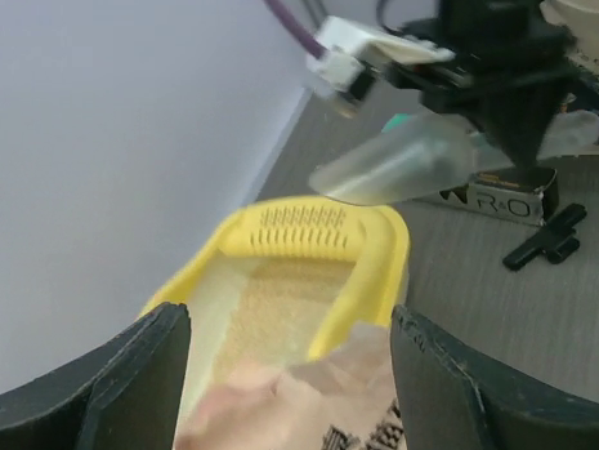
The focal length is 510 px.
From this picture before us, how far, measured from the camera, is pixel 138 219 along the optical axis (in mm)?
691

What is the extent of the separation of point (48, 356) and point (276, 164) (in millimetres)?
451

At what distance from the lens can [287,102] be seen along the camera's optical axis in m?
0.928

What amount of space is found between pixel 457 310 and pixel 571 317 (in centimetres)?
11.0

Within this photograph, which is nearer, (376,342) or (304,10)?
(376,342)

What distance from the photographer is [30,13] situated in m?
0.572

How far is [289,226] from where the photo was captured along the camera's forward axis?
1.997ft

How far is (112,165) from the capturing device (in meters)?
0.658

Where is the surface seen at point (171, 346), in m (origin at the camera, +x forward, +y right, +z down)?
(0.128, -0.033, 0.031)

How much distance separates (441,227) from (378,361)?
13.27 inches

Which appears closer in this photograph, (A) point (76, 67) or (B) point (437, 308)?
(B) point (437, 308)

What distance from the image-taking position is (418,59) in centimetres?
29.4

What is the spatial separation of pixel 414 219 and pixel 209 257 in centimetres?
26.2

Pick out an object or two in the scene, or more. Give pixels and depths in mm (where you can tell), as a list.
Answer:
- silver lettered box [494,197]: 567 mm
- clear plastic scoop [402,163]

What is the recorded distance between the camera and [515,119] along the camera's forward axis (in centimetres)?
33.1

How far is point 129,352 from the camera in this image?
10.2 cm

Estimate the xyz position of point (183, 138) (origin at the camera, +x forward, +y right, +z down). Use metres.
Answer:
(0.746, -0.169, -0.125)

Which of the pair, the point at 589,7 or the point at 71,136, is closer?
the point at 589,7
